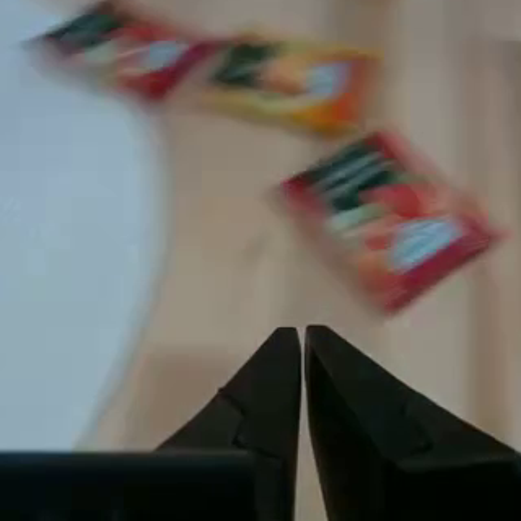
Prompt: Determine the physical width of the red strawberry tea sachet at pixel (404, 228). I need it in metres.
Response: Probably around 0.077 m.

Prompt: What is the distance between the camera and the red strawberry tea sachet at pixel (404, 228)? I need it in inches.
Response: I'd estimate 9.2 in.

